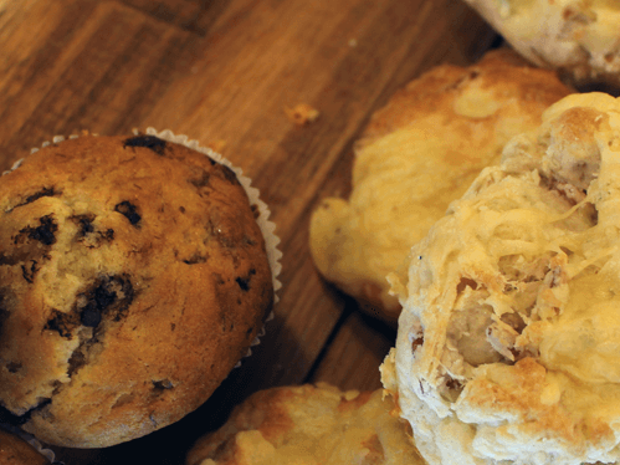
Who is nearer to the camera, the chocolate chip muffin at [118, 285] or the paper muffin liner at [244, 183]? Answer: The closer one is the chocolate chip muffin.
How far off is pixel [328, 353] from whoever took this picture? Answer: That's 25.8cm.
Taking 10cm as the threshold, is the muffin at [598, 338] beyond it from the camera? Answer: yep
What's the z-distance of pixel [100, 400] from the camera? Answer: It's about 20.1cm away.
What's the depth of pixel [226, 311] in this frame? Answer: Somewhere near 21.1cm.
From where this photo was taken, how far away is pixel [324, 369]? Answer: The camera is 25.7cm from pixel [324, 369].
